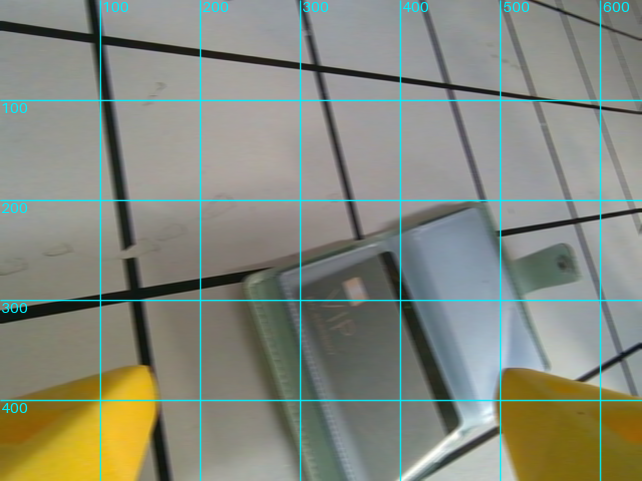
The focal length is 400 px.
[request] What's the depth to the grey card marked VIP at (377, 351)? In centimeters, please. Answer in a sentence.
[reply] Its depth is about 16.6 centimetres.
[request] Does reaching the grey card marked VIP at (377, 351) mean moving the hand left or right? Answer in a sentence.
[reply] For the grey card marked VIP at (377, 351), it's right.
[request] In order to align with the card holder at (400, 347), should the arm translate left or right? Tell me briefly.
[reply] Right, that's it.
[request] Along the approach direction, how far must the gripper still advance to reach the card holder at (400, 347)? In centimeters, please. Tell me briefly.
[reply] Roughly 6.5 centimetres ahead of the tips.
